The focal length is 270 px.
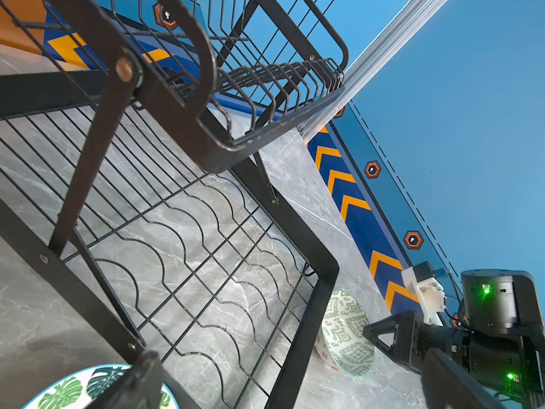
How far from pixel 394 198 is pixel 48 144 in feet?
2.148

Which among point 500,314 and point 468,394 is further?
point 500,314

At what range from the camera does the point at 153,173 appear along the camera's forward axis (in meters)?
0.394

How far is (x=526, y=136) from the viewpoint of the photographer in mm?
479

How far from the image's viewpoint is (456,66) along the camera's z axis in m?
0.559

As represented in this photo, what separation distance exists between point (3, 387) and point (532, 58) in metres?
0.837

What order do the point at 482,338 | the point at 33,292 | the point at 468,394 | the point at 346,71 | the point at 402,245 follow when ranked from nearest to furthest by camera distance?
the point at 468,394
the point at 33,292
the point at 482,338
the point at 402,245
the point at 346,71

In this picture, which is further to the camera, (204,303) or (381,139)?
(381,139)

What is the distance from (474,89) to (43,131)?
2.405 feet

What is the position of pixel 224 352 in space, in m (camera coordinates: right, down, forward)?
(-0.056, 0.169, 0.329)

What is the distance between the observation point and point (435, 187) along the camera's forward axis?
59.2 centimetres

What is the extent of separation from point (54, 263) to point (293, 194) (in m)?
0.427

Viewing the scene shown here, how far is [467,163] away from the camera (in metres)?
0.547

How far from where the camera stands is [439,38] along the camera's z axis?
1.901 ft

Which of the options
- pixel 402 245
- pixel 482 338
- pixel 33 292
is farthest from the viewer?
pixel 402 245

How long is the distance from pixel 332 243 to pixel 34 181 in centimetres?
49.0

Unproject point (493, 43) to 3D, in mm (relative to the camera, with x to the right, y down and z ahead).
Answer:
(448, -304, 513)

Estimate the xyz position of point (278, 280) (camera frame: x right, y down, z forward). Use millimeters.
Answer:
(12, 118, 437)

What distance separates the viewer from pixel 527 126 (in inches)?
18.81

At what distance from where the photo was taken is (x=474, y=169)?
53.8 centimetres

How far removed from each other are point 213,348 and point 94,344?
0.389 ft

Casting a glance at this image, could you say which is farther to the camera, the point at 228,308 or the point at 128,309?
the point at 228,308

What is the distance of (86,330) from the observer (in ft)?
0.874
